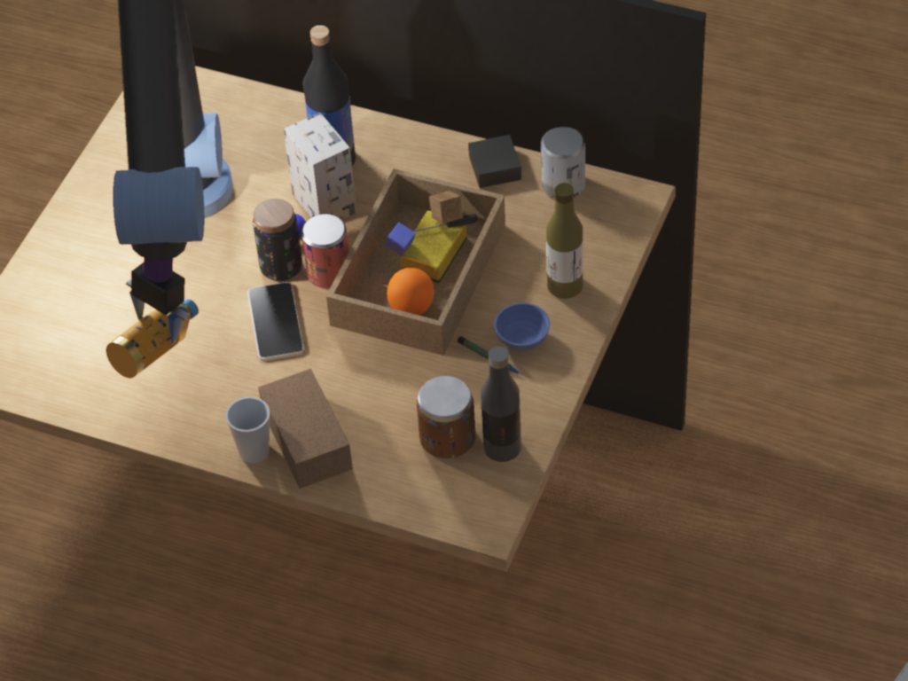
In camera coordinates, the screwdriver at x=456, y=223 has a depth of 401 cm.
The jar at x=277, y=239 sits 393 cm from the camera.
Seen from the camera, the surface at x=803, y=1 lies further off than the phone at x=275, y=321 by about 160 cm.
The range from the camera to the surface at x=262, y=663 is 447 cm.
Along the camera's viewing axis, the surface at x=77, y=631 is 453 cm out.
